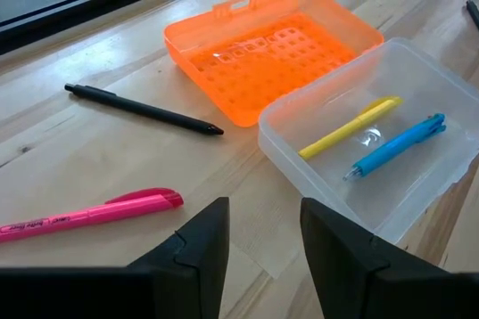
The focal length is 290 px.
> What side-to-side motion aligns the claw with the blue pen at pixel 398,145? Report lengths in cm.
13.0 cm right
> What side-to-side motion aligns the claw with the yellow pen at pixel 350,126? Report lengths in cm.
9.0 cm right
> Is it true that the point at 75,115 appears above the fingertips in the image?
yes
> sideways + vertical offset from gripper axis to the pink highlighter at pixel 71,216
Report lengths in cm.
12.3 cm left, 4.3 cm down
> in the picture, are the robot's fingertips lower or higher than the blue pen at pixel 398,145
lower
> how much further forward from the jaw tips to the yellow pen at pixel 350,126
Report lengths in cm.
16.9 cm
